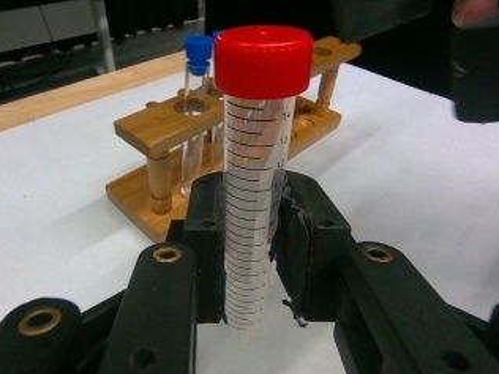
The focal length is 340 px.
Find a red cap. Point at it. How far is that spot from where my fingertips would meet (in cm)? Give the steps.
Where the fingertips would meet: pixel (248, 212), depth ≈ 11.4 cm
Red cap: pixel (262, 52), depth ≈ 5.9 cm
Forward = object depth - fingertip depth = 5.9 - 11.4 = -5.5 cm
Right of the fingertips ≈ -0.2 cm
Down from the fingertips ≈ -3.1 cm
Total distance = √(forward² + right² + down²) = √((-5.5)² + (-0.2)² + (-3.1)²) = 6.3 cm
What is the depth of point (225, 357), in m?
0.187
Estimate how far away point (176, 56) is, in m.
0.552
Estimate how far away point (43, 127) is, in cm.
34.8
